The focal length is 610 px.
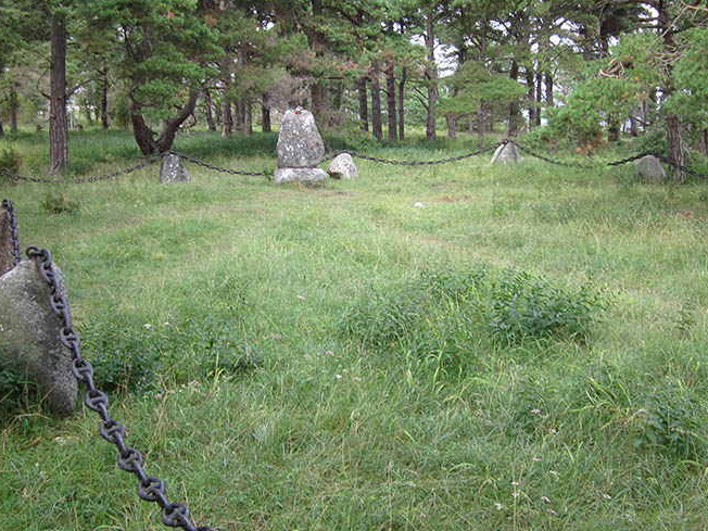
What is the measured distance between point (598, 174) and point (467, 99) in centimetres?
830

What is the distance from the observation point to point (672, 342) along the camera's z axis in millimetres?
4265

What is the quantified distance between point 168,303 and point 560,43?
20768mm

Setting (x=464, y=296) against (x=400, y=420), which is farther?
(x=464, y=296)

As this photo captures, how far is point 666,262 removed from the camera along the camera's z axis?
677 centimetres

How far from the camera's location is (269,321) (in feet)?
16.3

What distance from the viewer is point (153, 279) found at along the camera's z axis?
6283mm

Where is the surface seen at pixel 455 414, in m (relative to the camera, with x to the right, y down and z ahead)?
(0.56, 0.82, 3.41)

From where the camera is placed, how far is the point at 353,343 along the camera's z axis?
443 centimetres

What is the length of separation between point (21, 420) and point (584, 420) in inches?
122

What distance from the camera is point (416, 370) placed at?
4.05m

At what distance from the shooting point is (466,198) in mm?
12445

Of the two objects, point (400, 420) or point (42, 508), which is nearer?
point (42, 508)

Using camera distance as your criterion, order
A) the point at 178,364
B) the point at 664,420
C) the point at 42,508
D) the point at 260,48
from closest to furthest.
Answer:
the point at 42,508, the point at 664,420, the point at 178,364, the point at 260,48

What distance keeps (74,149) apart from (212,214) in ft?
41.0

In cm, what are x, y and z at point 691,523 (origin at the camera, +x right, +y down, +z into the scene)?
(141, 108, 258)

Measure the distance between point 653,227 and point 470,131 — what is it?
33.8 meters

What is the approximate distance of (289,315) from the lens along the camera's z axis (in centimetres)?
516

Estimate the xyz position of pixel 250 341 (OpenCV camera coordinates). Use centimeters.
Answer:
(-77, 56, 453)

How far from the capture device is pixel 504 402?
356 cm

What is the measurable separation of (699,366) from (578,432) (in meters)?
1.22

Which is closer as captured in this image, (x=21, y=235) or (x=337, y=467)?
(x=337, y=467)

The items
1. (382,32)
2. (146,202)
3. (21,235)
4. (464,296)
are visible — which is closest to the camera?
(464,296)
